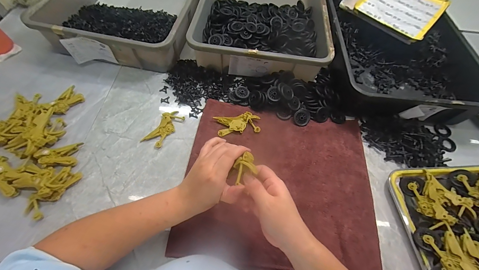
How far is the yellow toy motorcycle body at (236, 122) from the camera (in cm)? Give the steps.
Endpoints: (217, 122), (259, 117)
Actual size ≈ 10.0 cm
Size in the image = √((259 - 217)² + (122 - 117)²) = 42 px
Focal length ≈ 200 px
Distance = focal length · actual size / size in the image = 200 · 10.0 / 42 = 47.6 cm
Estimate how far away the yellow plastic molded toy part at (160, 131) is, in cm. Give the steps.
Endpoints: (182, 116), (155, 147)
Actual size ≈ 9.6 cm
Size in the image = √((182 - 155)² + (147 - 116)²) = 41 px
Distance = focal length · actual size / size in the image = 200 · 9.6 / 41 = 46.8 cm
